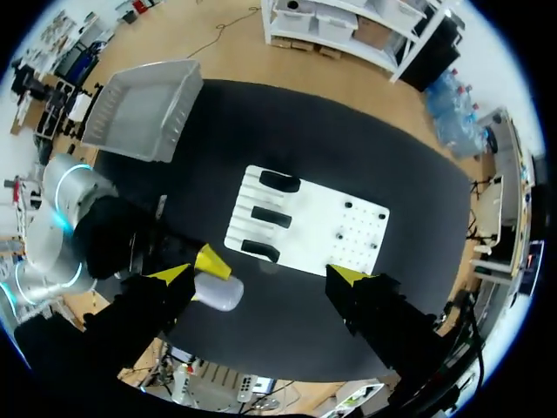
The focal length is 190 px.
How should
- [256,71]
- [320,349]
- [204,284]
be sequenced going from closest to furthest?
[204,284] < [320,349] < [256,71]

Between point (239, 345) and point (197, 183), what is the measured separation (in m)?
0.368

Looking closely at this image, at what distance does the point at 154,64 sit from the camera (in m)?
0.286

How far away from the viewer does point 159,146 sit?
0.282 m

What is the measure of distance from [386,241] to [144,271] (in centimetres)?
41.3

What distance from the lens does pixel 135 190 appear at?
0.349 meters

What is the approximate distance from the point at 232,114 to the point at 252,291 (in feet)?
1.168

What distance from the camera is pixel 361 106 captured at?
1.086m

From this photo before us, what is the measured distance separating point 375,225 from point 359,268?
89mm

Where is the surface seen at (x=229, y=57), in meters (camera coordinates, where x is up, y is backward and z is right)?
(1.242, -1.172, -0.323)

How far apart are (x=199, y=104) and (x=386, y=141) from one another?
42.0cm

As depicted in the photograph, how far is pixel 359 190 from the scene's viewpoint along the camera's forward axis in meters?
0.323

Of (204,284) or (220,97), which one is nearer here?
(204,284)

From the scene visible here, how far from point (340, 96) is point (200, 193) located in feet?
4.149

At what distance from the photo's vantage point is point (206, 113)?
34.8 centimetres

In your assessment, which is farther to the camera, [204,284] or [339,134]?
[339,134]

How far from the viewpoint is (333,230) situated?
0.318 meters

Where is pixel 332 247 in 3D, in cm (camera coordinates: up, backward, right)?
(-8.1, -31.6, 12.0)

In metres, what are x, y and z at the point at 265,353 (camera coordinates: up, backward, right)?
(-0.342, -0.318, -0.006)

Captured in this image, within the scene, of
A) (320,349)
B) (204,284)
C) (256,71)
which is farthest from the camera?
(256,71)

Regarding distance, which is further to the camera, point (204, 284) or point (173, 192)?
point (173, 192)

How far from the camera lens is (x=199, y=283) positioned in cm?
15.8

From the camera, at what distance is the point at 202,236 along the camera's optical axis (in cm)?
33.6
